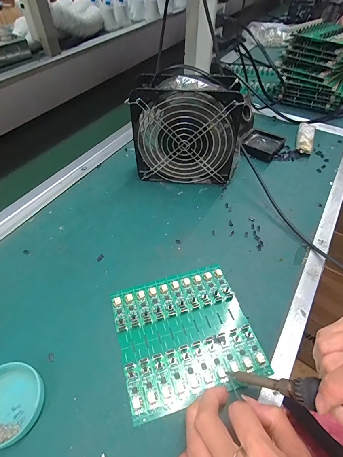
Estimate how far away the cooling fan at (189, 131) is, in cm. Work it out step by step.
Endpoints: (130, 120), (254, 120)
True size ≈ 18.8 cm
Size in the image = 254 − 130 = 124 px
Focal length ≈ 270 px
Depth = focal length × true size / size in the image = 270 × 18.8 / 124 = 40.9 cm
